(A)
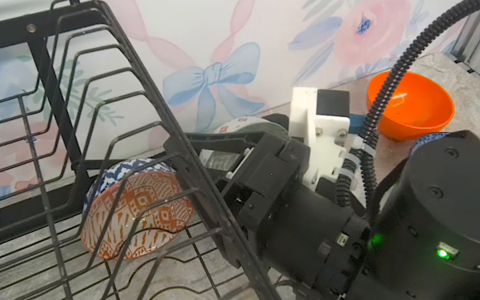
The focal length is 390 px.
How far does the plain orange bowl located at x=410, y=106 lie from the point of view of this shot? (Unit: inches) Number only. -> 22.5
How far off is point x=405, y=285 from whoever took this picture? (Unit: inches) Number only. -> 7.4
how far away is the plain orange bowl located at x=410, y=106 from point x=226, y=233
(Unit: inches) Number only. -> 18.9
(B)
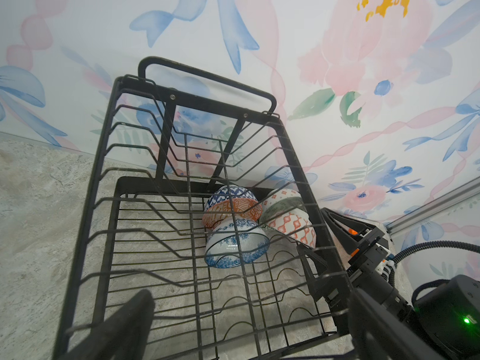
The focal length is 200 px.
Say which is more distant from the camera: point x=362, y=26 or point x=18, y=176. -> point x=18, y=176
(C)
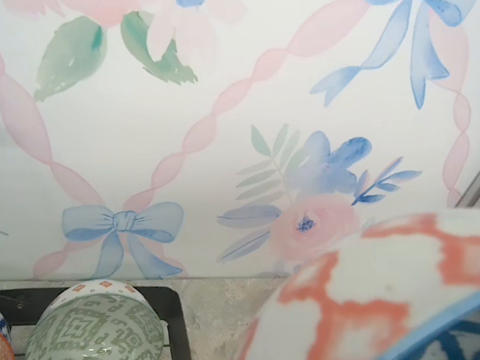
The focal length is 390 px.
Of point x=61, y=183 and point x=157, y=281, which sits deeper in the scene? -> point x=157, y=281
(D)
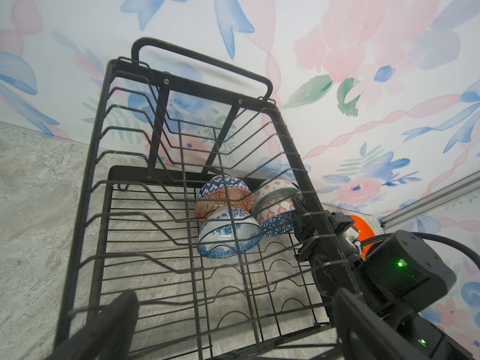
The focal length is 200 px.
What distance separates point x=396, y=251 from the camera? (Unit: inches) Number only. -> 9.6
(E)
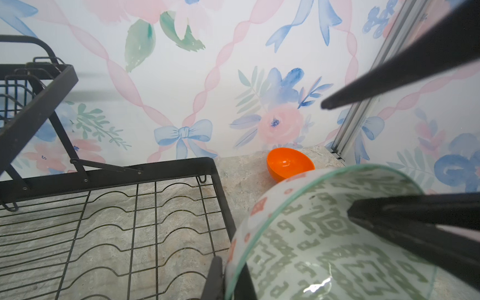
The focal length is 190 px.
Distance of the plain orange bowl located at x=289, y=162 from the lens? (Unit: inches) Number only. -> 19.0
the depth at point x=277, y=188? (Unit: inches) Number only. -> 3.4
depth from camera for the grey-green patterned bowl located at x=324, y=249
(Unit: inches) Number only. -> 5.0
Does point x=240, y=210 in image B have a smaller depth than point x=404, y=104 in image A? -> yes
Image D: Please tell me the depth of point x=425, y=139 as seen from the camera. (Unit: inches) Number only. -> 18.6
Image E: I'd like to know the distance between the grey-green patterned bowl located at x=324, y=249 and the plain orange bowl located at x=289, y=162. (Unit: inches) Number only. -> 14.3
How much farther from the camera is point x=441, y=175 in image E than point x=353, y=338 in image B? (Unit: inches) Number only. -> 13.7
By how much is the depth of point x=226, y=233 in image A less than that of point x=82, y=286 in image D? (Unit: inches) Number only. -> 4.5
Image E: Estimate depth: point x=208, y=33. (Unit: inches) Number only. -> 14.4
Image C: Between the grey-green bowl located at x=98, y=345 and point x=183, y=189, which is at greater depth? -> point x=183, y=189
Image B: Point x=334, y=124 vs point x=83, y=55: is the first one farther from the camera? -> yes
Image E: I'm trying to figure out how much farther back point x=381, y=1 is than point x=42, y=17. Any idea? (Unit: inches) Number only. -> 6.7
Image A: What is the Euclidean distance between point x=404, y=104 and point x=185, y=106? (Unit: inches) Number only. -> 12.3
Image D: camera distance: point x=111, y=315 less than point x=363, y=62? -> yes
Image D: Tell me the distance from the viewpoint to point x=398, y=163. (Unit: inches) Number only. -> 20.9
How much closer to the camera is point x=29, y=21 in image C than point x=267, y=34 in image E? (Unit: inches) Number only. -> 3.1
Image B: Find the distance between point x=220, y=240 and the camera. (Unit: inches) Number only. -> 13.2
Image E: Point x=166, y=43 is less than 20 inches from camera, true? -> yes
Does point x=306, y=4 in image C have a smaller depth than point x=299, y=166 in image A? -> no
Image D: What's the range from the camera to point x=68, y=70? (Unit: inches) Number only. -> 12.3
